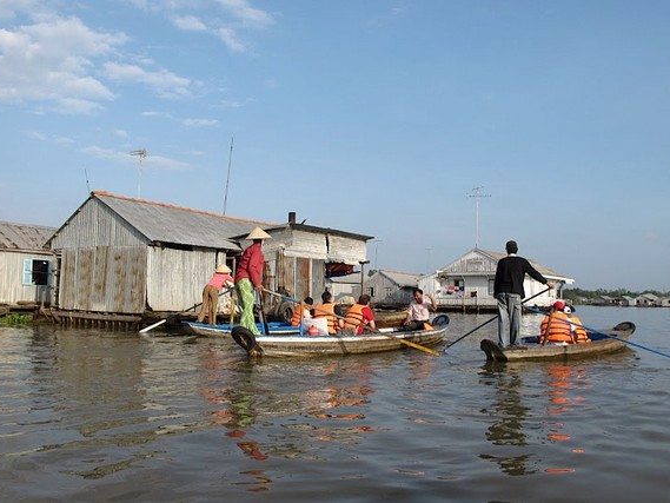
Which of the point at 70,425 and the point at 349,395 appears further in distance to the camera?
the point at 349,395

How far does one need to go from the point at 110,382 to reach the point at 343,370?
4117mm

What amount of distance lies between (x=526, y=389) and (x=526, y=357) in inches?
111

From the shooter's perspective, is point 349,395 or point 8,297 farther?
point 8,297

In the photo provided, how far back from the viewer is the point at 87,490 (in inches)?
173

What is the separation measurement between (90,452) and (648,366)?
1120cm

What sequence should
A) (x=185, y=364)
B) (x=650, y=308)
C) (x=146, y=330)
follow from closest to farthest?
(x=185, y=364) → (x=146, y=330) → (x=650, y=308)

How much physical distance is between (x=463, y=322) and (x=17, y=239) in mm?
22262

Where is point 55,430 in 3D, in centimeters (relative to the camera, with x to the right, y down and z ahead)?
(-279, 179, 606)

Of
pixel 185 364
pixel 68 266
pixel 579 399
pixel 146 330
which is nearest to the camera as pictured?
pixel 579 399

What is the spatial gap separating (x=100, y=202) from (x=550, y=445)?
68.0 ft

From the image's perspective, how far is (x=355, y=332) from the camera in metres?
14.5

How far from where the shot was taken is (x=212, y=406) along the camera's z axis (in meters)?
7.40

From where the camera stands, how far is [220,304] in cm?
2307

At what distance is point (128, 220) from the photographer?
22027mm

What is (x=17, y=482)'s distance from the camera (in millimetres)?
4542

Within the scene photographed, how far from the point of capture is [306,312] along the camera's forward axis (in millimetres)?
14332

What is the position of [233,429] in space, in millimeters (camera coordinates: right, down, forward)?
(-1050, 1842, 6322)

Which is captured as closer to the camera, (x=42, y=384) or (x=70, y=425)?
(x=70, y=425)

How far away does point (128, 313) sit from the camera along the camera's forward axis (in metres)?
21.7

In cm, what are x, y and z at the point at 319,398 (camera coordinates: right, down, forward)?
(-21, 198, 824)

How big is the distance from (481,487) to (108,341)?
46.4 ft

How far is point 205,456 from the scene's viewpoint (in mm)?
5331
